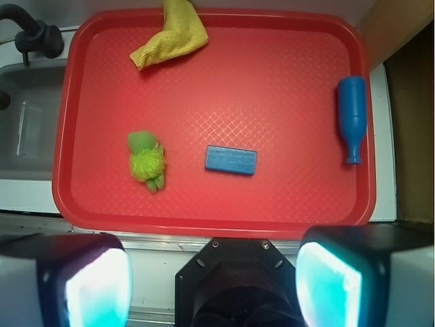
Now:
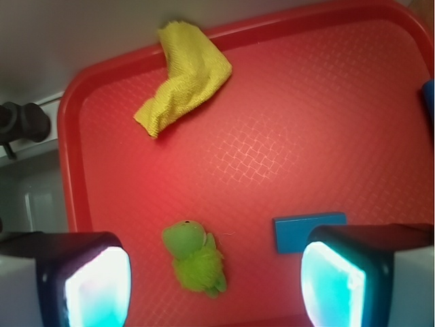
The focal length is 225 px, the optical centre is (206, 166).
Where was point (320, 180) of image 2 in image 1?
[248, 129]
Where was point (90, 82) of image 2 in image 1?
[104, 22]
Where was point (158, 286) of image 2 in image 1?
[113, 178]
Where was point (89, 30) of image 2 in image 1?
out of view
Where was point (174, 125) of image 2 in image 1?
[157, 66]
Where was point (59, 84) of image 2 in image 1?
[79, 19]
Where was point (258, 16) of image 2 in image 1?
[236, 9]
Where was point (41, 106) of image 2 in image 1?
[61, 32]
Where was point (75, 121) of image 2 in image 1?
[84, 47]
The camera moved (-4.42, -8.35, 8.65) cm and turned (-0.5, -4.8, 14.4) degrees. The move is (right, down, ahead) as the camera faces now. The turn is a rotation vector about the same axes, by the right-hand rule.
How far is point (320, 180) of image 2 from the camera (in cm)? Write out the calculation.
In image 1: (248, 129)
Lens distortion: small
With the camera's turn undone = (248, 129) rotated by (0.5, 4.8, -14.4) degrees = (257, 114)
Shift in y = 114 − 180 = -66 px
Pixels from centre = 114 − 166 = -52 px
Depth = (focal length × move down − pixels from centre × move ahead) / shift = (225 × (-8.35) − (-52) × 8.65) / (-66) = (-1878.75 − (-449.8)) / (-66) = -1428.95 / (-66) = 21.7 cm
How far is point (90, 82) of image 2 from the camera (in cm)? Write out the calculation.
In image 1: (104, 22)
Lens distortion: too large to triangulate
Depth ≈ 25.7 cm
